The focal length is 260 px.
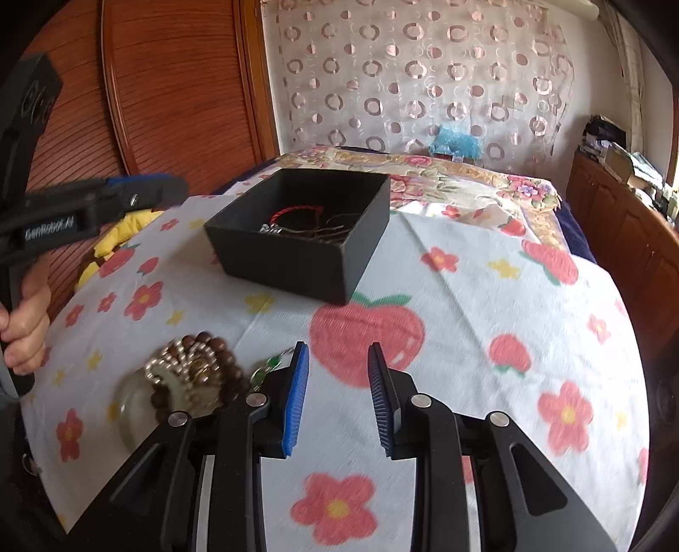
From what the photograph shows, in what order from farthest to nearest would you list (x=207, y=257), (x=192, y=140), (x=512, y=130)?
(x=512, y=130)
(x=192, y=140)
(x=207, y=257)

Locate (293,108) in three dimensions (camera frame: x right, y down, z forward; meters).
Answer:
(-0.382, -1.499, 1.814)

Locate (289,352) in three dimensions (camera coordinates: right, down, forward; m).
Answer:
(-0.032, 0.044, 0.168)

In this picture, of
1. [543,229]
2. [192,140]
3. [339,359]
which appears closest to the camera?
[339,359]

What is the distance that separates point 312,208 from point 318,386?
7.86 inches

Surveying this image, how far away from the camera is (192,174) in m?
0.873

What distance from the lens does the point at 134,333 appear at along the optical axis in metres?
0.187

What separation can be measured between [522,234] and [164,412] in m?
0.752

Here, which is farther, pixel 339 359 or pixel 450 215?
pixel 450 215

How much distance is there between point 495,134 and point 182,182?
2.036 meters

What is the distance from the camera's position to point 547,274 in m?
0.196

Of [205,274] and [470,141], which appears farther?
[470,141]

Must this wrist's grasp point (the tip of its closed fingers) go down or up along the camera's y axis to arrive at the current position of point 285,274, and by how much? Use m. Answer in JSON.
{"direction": "up", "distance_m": 0.045}

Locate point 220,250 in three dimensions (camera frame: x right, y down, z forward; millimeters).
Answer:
(-101, -31, 207)

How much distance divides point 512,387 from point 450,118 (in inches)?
78.58

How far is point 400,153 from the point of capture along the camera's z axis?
1.812m

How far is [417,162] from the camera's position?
1141 millimetres

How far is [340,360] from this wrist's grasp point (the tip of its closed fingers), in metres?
0.034

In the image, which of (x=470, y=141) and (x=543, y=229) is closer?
(x=543, y=229)

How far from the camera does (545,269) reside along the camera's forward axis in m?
0.201

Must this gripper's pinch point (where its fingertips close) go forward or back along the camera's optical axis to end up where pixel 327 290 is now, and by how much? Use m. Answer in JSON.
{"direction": "forward", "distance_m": 0.057}

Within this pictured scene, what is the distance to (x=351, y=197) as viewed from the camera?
0.259 m

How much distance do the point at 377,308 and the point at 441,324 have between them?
0.158 ft

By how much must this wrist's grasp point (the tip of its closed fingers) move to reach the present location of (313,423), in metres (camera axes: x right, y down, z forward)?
(-0.015, 0.041, 0.004)

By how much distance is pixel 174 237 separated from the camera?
0.304 meters

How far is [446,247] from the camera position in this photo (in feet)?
0.771

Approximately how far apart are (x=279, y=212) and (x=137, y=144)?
2.637ft
